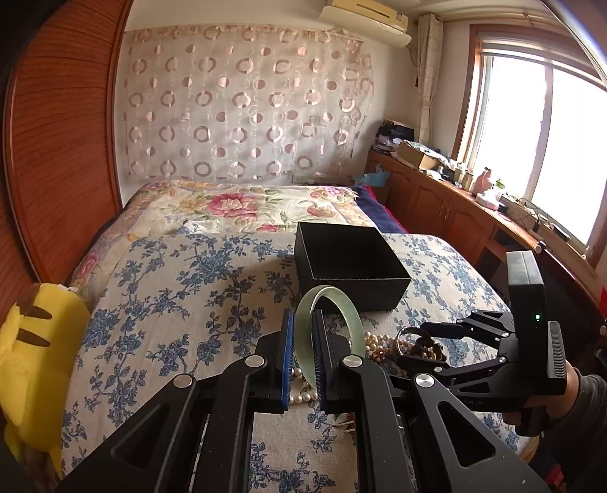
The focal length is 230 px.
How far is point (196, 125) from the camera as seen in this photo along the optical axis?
159.9 cm

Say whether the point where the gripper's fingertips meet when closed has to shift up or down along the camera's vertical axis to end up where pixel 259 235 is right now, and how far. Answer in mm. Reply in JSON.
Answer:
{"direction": "up", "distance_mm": 74}

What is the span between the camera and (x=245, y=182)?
2053 mm

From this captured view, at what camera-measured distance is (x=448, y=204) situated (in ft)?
4.373

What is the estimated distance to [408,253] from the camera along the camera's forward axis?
426mm

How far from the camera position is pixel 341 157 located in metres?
2.096

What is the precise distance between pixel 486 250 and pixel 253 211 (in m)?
1.375

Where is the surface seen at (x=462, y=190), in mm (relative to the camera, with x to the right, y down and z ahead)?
(1173, -499, 1374)

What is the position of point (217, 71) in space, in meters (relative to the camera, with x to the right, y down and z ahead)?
(-0.705, -1.542, 1.361)

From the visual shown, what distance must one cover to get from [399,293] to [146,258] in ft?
1.230

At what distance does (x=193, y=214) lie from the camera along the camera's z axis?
3.361ft

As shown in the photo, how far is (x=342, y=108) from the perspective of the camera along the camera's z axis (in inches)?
71.28

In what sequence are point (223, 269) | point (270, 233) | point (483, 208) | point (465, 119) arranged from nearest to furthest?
point (223, 269) < point (270, 233) < point (483, 208) < point (465, 119)

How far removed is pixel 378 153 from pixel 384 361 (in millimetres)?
2225

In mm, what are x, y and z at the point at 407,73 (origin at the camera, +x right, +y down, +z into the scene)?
(1081, -1923, 1671)

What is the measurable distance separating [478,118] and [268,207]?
77.29 inches

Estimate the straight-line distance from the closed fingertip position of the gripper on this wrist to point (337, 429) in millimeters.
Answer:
126

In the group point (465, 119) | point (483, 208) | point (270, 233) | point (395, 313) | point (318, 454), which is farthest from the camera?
point (465, 119)

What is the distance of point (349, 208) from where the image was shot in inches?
52.18

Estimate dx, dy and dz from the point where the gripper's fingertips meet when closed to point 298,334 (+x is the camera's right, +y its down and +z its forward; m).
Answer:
(-0.002, 0.006, -0.011)

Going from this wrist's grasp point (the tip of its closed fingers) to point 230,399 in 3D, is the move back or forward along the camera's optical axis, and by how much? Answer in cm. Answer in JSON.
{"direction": "back", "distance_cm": 7.2}

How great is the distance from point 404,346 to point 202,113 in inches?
82.75

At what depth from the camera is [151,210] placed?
0.912m

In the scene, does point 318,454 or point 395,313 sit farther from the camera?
point 395,313

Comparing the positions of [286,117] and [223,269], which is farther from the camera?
[286,117]

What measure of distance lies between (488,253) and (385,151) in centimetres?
138.0

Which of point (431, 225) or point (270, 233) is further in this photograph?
point (431, 225)
